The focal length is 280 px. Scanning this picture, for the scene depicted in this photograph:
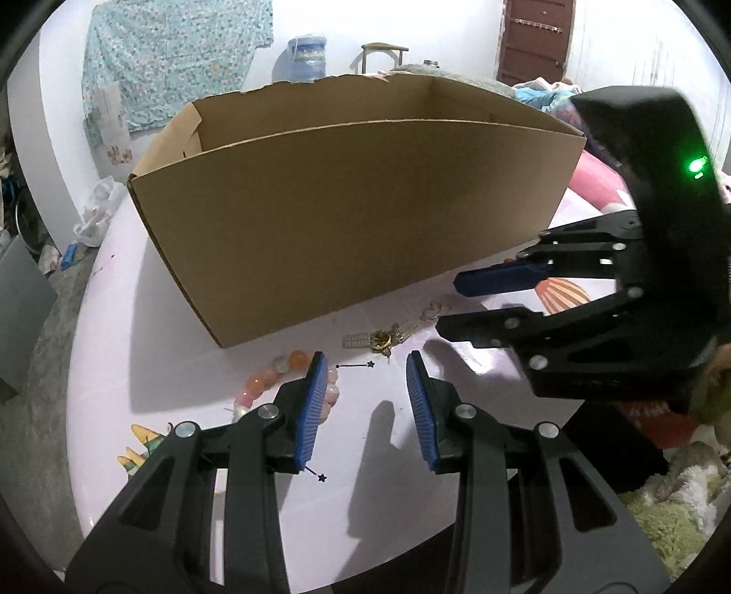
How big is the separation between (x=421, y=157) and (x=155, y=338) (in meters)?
0.194

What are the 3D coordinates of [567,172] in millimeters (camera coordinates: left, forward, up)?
(-166, 174, 98)

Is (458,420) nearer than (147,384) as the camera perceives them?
Yes

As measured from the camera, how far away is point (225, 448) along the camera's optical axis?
0.064 meters

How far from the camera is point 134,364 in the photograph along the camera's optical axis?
133 mm

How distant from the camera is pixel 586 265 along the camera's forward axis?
0.372 feet

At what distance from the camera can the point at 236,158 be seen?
0.080 meters

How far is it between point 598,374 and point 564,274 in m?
0.079

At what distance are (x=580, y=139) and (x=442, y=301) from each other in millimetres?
176

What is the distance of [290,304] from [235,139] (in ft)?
0.691

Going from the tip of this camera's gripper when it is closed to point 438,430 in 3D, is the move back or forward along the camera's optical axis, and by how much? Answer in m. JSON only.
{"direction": "back", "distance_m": 0.061}

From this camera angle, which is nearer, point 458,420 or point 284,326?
point 458,420

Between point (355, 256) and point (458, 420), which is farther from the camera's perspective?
point (355, 256)

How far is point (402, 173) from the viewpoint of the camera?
4.51 inches

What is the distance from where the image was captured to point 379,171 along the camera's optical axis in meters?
0.109

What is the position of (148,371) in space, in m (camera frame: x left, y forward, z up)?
(0.138, 0.132, -0.051)

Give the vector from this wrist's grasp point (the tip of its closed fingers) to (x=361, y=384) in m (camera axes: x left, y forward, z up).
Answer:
(0.003, 0.012, -0.015)

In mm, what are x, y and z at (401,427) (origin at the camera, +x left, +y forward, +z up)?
(-17, 128, -68)

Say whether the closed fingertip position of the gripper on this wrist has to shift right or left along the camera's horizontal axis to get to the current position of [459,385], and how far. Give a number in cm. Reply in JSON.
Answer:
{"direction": "right", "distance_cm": 5.1}

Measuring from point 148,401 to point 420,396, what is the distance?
0.155 meters

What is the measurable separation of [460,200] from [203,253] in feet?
0.434

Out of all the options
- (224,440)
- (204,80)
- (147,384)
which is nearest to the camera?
(224,440)

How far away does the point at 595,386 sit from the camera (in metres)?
0.065

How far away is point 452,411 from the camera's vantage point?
0.075m

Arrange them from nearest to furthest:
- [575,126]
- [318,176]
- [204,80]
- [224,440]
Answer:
[224,440] → [318,176] → [575,126] → [204,80]

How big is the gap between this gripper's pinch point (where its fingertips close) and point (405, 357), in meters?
0.032

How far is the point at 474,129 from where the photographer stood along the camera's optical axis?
0.357 ft
